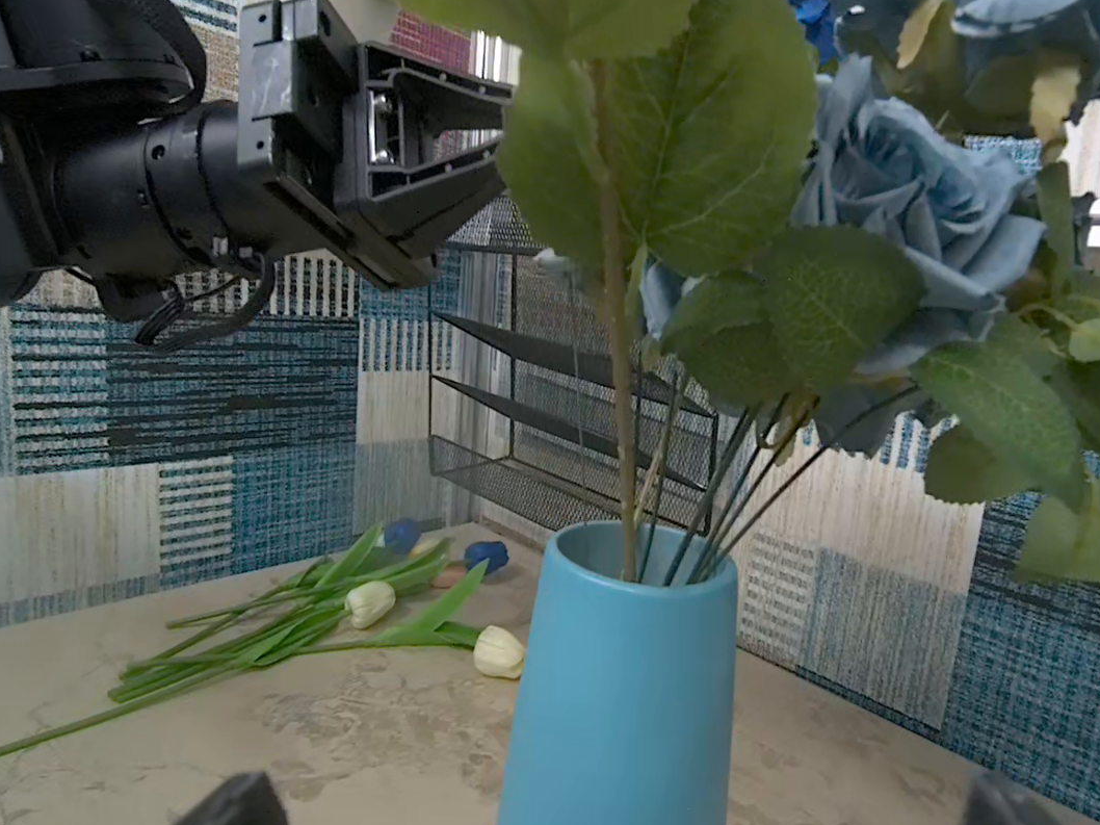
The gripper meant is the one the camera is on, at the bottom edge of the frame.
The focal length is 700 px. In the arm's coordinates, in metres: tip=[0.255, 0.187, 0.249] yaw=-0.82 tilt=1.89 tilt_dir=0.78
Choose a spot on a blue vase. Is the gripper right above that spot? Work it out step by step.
Blue vase: pixel (611, 818)
Where the gripper would land: below the picture
Gap right in the picture ≈ 0.010 m
Gap up in the picture ≈ 0.126 m
Picture right, in the arm's axes = (cos(yaw), sin(yaw)) = (cos(-0.82), sin(-0.82)) = (0.682, -0.731)
Picture up, in the arm's axes = (-sin(yaw), cos(yaw)) = (0.731, 0.682)
Move = gap right · picture right + gap up · picture up = 0.010 · (0.682, -0.731) + 0.126 · (0.731, 0.682) = (0.099, 0.079) m
New position = tip + move = (0.255, 0.187) + (0.099, 0.079) = (0.354, 0.266) m
Length of the move = √(0.099² + 0.079²) = 0.127 m
Lined up (within 0.02 m)? 0.127 ≥ 0.02, so no
